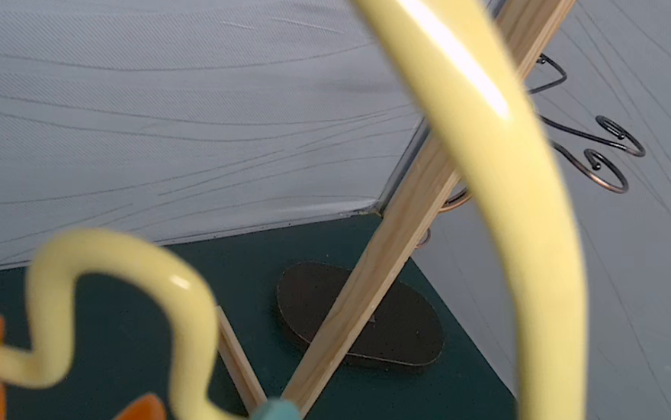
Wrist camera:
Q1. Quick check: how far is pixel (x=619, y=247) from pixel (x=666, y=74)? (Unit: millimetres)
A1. around 178 mm

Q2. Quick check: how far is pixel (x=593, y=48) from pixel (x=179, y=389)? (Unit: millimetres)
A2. around 616 mm

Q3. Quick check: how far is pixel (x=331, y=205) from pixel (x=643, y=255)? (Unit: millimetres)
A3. around 395 mm

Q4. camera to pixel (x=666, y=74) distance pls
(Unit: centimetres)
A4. around 53.1 cm

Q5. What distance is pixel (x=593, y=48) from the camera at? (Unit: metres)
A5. around 0.582 m

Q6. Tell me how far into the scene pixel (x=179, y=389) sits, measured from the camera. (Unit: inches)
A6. around 3.7 in

